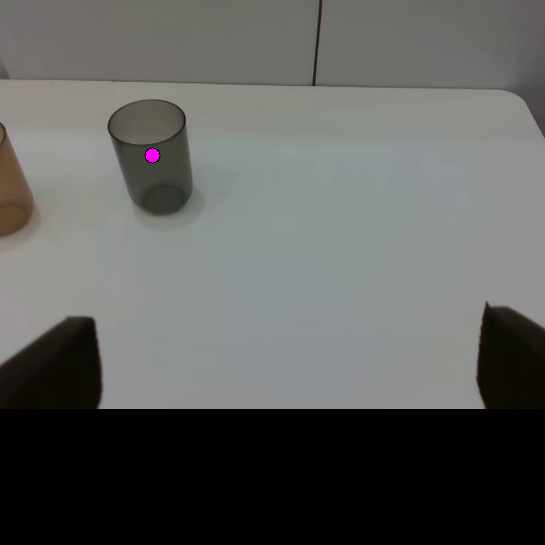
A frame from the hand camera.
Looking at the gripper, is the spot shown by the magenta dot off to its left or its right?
left
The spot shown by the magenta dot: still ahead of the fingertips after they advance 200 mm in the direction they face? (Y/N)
Y
